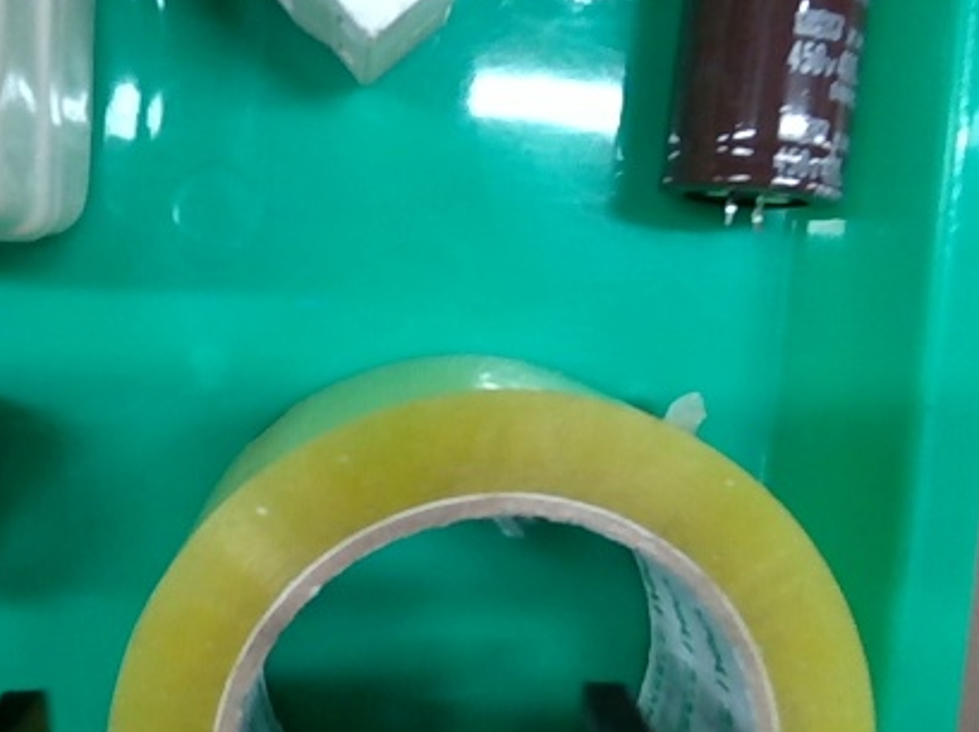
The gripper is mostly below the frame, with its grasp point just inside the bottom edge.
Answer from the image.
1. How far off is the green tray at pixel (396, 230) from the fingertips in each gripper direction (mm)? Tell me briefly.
Looks like 13 mm right, 85 mm up and 13 mm forward.
